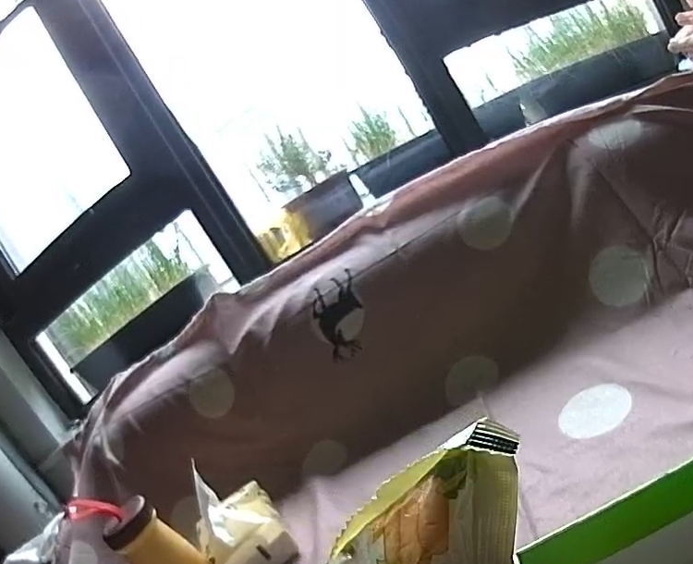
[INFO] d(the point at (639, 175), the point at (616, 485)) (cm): 37.3
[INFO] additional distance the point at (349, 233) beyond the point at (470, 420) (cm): 20.0
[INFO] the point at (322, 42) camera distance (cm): 129.3
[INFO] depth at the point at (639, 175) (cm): 56.9
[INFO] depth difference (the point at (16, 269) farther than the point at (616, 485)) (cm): 102.6
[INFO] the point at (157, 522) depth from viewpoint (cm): 50.5
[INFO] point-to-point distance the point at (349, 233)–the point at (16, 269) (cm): 109.6
